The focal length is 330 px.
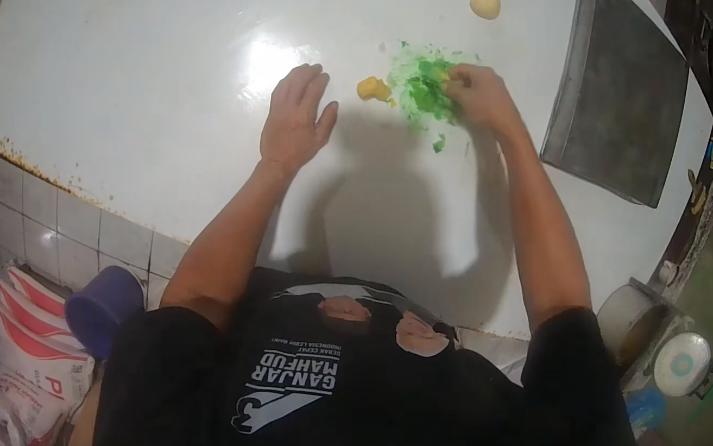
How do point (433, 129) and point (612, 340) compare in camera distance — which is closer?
point (433, 129)

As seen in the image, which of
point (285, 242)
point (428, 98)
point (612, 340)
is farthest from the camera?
point (612, 340)

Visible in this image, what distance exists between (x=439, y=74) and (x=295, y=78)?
0.696 ft

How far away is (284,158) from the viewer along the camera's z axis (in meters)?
0.467

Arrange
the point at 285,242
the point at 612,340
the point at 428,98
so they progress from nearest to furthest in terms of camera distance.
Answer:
the point at 428,98 < the point at 285,242 < the point at 612,340

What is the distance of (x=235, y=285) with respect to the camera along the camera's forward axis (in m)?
0.360

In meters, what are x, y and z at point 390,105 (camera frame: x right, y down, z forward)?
(0.053, -0.188, 0.511)

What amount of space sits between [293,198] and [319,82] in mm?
192

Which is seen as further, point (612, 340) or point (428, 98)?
point (612, 340)

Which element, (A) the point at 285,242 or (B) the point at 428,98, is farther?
(A) the point at 285,242

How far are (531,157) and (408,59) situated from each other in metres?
0.252

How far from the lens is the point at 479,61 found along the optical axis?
1.637 feet

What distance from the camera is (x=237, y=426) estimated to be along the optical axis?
0.551 feet

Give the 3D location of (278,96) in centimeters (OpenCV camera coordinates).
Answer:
(-11.6, -18.4, 45.3)

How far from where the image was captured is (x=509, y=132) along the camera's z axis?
37.6 cm

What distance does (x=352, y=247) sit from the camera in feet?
1.973

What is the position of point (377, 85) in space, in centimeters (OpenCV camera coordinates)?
(2.8, -20.5, 46.8)

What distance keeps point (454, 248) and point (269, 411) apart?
514 millimetres

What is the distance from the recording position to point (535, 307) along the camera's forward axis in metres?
0.351

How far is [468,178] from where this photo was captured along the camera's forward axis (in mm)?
575

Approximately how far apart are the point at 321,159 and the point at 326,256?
0.177 m

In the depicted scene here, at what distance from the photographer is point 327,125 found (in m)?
0.483

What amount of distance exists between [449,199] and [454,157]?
78 mm
